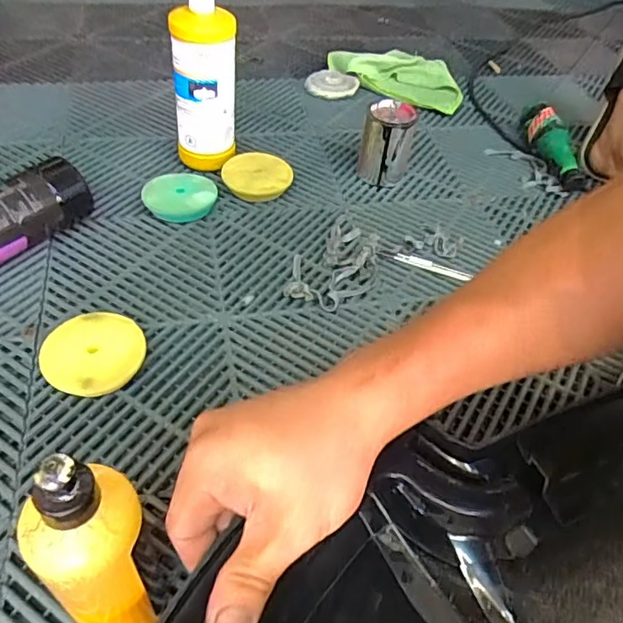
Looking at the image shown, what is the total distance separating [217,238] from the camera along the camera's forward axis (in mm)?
717

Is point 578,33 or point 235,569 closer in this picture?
point 235,569

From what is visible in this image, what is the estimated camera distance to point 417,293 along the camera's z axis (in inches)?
26.88

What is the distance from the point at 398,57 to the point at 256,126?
0.343 metres

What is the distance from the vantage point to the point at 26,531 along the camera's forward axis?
286 millimetres

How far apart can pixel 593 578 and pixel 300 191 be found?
1.997ft

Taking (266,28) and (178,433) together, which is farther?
(266,28)

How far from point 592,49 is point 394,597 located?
130.1 cm

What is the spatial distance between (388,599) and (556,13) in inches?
58.63

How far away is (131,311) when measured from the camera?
623mm

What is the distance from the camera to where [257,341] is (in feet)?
1.997

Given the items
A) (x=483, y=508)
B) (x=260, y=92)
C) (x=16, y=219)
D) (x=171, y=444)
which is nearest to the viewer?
(x=483, y=508)

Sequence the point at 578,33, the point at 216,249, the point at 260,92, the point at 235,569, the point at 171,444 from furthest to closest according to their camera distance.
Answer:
the point at 578,33 → the point at 260,92 → the point at 216,249 → the point at 171,444 → the point at 235,569

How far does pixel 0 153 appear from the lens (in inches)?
31.35

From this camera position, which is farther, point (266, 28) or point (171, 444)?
point (266, 28)

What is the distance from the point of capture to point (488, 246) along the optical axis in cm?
76.0

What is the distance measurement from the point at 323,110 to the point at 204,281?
450 millimetres

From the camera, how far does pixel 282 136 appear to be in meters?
0.892

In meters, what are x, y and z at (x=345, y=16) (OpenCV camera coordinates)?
(0.077, -0.661, 1.245)

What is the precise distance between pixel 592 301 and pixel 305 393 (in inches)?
5.62

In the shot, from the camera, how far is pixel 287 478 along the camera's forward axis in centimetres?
24.9

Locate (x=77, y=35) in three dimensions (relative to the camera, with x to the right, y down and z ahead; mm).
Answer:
(-460, -542, 1083)

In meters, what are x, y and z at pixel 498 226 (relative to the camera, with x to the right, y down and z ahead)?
(0.266, -0.121, 0.794)
